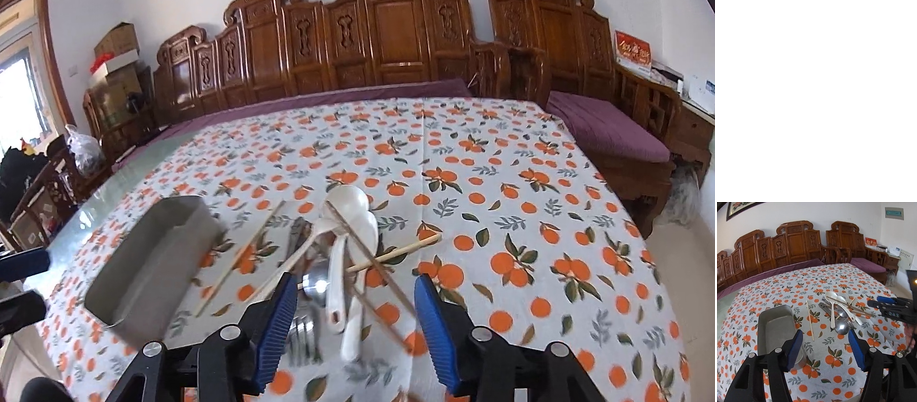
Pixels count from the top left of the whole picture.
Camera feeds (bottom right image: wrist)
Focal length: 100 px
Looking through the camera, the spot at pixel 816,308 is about 38.3cm away.
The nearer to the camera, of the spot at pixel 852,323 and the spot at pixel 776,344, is the spot at pixel 776,344.
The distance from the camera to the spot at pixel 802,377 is 18.9cm.
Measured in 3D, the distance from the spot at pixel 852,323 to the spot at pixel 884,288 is 35.8cm.
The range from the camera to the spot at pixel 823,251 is 124.1cm.
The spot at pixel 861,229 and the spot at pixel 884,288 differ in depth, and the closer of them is the spot at pixel 884,288.
